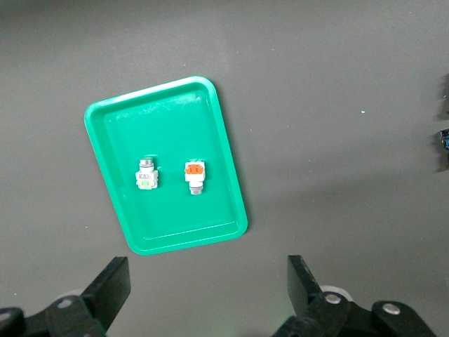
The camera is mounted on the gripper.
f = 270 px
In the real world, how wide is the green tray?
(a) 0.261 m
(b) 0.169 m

(a)

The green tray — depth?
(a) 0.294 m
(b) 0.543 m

(b)

